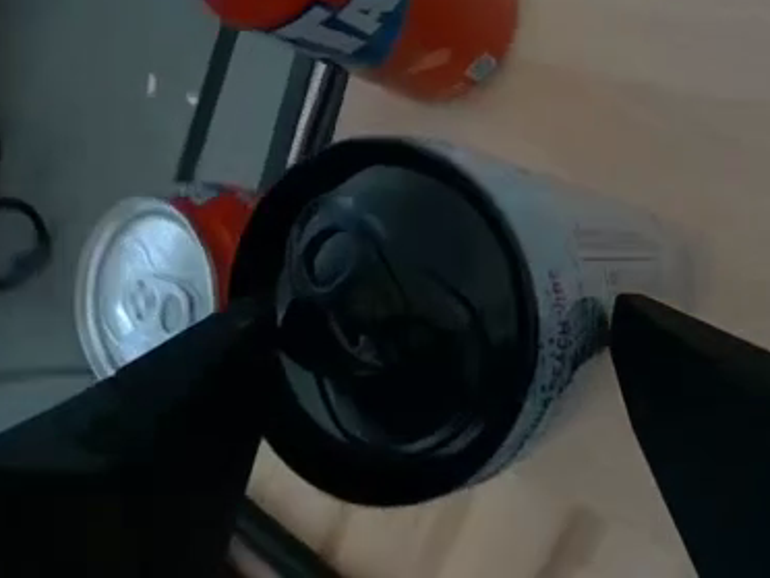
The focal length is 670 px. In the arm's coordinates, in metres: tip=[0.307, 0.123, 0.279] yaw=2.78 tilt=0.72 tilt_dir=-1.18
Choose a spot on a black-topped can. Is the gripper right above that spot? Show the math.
Black-topped can: pixel (441, 266)
Where the gripper would land: (451, 327)
Offset right in the image: about 0.008 m
Offset up in the image: about 0.008 m
Image right, in the arm's axes = (cos(yaw), sin(yaw)) = (cos(2.78), sin(2.78)) = (-0.935, 0.354)
Image up, in the arm's axes = (-sin(yaw), cos(yaw)) = (-0.354, -0.935)
Move = offset right * image right + offset up * image up = 0.008 * (-0.935, 0.354) + 0.008 * (-0.354, -0.935) = (-0.010, -0.005) m
Target = tip + move = (0.307, 0.123) + (-0.010, -0.005) = (0.297, 0.118) m
Distance to move = sqrt((-0.010)^2 + (-0.005)^2) = 0.011 m
Lined up (within 0.02 m)? 0.011 < 0.02, so yes
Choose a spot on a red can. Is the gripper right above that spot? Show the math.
Red can: pixel (162, 245)
Where the gripper would land: (451, 327)
Offset right in the image: about -0.092 m
Offset up in the image: about 0.020 m
Image right, in the arm's axes = (cos(yaw), sin(yaw)) = (cos(2.78), sin(2.78)) = (-0.935, 0.354)
Image up, in the arm's axes = (-sin(yaw), cos(yaw)) = (-0.354, -0.935)
Move = offset right * image right + offset up * image up = -0.092 * (-0.935, 0.354) + 0.020 * (-0.354, -0.935) = (0.079, -0.051) m
Target = tip + move = (0.307, 0.123) + (0.079, -0.051) = (0.386, 0.072) m
Distance to move = sqrt(0.079^2 + (-0.051)^2) = 0.094 m
Lined up (within 0.02 m)? 0.094 >= 0.02, so no
